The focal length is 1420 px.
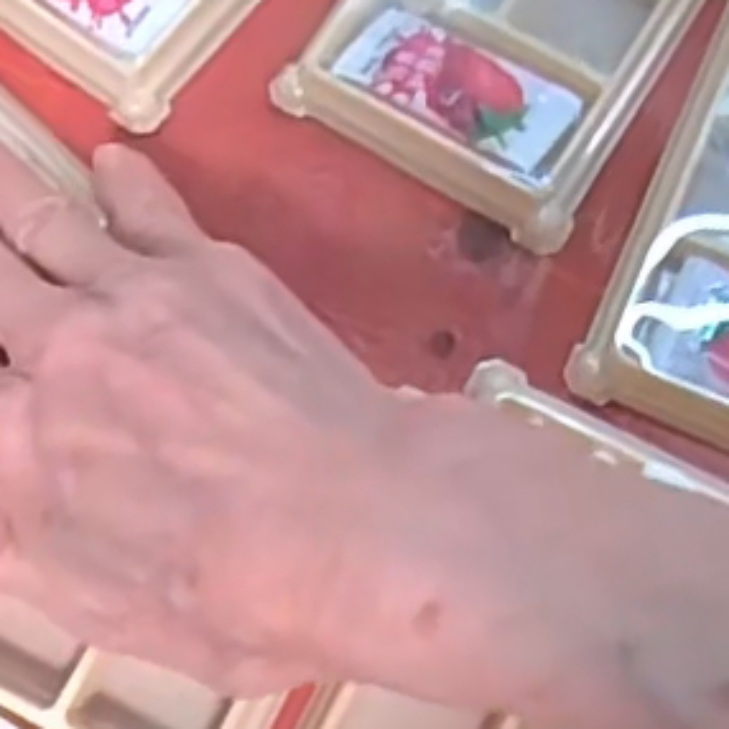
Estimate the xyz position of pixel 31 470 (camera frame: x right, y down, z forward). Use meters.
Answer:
(-0.063, 0.020, 0.276)

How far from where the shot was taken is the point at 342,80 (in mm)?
338

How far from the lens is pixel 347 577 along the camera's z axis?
239 mm

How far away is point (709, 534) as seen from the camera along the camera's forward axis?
0.742ft

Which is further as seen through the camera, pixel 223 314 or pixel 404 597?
pixel 223 314

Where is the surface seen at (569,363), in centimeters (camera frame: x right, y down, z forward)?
(4.7, 0.0, 32.4)

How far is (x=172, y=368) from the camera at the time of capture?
0.272 metres

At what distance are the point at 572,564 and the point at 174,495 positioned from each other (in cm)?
7.6

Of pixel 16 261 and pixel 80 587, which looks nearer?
pixel 80 587

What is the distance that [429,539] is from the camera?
0.772 ft

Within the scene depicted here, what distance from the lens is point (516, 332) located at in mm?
330

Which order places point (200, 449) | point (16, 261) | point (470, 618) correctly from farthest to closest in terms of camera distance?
point (16, 261) → point (200, 449) → point (470, 618)

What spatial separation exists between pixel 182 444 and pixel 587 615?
8.2cm

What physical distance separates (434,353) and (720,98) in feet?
0.302

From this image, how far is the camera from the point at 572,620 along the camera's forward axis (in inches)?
8.82

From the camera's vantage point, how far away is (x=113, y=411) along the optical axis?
27.2 cm

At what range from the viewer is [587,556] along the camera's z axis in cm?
22.7

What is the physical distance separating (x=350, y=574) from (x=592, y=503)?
4.2cm

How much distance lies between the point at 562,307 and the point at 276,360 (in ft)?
0.291

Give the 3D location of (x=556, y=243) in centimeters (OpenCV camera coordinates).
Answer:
(4.6, -2.9, 33.4)

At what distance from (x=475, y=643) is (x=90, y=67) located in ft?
0.617

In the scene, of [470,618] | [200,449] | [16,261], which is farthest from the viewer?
[16,261]
